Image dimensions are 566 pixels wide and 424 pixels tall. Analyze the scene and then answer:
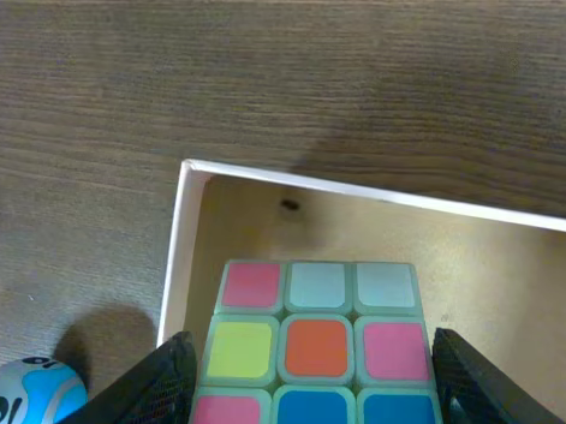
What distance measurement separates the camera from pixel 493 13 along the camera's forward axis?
0.174 metres

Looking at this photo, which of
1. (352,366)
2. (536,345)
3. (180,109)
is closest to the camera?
(352,366)

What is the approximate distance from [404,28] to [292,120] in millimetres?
70

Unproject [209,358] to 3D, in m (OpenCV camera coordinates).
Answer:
(-0.017, 0.033, 0.090)

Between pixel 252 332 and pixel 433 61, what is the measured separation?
6.15 inches

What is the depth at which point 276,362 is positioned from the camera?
0.288 ft

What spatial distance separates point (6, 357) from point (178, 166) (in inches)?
6.92

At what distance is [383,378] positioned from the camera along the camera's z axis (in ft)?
0.271

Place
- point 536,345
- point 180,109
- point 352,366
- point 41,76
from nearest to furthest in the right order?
point 352,366 → point 536,345 → point 180,109 → point 41,76

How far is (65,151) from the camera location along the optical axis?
240 mm

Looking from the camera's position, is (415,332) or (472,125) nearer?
(415,332)

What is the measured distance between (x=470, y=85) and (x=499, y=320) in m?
0.113

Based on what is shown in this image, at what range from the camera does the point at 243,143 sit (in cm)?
21.1

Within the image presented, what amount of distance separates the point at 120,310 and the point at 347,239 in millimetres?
143

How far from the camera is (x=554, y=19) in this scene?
0.168 meters

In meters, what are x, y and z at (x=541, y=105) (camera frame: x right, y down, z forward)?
(0.119, -0.049, 0.171)

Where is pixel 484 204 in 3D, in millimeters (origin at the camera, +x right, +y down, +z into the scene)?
(96, -3, 180)

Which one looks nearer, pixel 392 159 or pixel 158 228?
pixel 392 159

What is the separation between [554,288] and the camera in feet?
0.569

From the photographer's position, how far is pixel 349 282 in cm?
10.0

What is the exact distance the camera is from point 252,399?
8.3 centimetres

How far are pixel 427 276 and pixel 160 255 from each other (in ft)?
0.482

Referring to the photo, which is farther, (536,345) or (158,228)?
(158,228)
